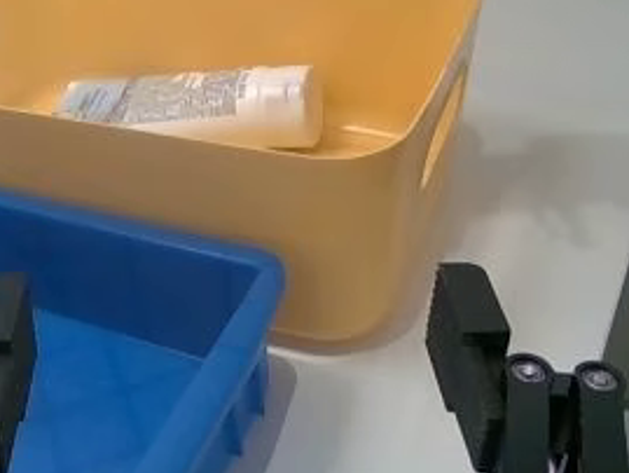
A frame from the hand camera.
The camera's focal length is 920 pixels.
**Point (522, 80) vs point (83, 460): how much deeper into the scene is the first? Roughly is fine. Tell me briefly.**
The difference in camera distance, point (522, 80) minus point (83, 460), is 10 inches.

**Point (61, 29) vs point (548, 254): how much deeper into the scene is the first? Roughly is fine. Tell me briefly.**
The difference in camera distance, point (61, 29) minus point (548, 254), is 4 inches.

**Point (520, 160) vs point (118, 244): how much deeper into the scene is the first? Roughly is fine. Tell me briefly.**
The difference in camera distance, point (520, 160) minus point (118, 244), is 6 inches.

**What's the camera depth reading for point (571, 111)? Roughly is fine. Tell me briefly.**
From the lens, point (571, 111) is about 24 inches away.

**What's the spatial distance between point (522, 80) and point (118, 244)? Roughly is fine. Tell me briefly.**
The direct distance between point (522, 80) and point (118, 244) works out to 14 inches.

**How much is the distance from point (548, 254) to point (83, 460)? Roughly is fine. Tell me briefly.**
Measured point to point, point (548, 254) and point (83, 460) are 10 inches apart.

